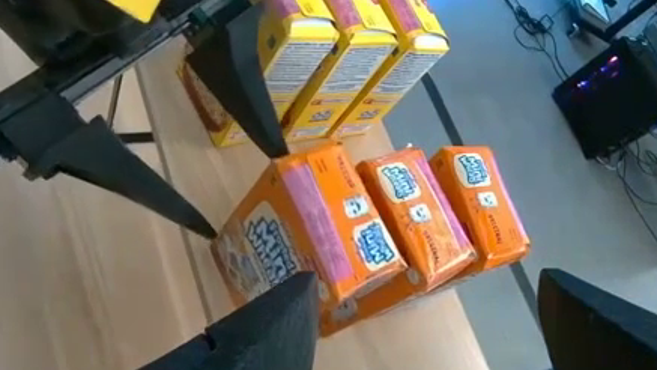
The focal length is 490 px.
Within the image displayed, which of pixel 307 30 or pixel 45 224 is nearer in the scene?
pixel 307 30

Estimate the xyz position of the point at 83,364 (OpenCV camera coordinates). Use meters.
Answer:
(-0.187, 0.138, 0.392)

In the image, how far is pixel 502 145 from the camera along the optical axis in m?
2.274

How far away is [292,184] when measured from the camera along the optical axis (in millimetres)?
225

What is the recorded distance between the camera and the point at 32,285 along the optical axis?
1.327 ft

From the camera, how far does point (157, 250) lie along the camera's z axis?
1.507 feet

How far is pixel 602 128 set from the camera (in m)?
2.527

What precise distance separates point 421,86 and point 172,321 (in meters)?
1.937

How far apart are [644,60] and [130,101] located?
8.683 feet

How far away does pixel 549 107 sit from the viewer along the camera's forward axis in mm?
2656

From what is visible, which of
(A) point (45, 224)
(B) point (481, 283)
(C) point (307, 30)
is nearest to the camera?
(C) point (307, 30)

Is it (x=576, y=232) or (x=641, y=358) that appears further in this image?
(x=576, y=232)

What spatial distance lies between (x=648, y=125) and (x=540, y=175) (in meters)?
0.658

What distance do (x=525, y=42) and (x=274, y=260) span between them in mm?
3052

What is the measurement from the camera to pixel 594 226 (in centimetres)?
231.3

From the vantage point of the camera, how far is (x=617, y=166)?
2668mm

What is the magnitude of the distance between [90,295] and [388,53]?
0.307 m

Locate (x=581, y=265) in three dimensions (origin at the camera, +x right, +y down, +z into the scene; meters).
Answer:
(1.166, 0.370, 2.114)

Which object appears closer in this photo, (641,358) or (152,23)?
(641,358)

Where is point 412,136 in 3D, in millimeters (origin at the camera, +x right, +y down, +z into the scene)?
(354, -203, 2011)

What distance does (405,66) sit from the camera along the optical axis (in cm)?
33.9

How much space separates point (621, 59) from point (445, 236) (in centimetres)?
271.4

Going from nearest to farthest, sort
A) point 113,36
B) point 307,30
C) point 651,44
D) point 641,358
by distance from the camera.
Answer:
point 641,358 → point 113,36 → point 307,30 → point 651,44
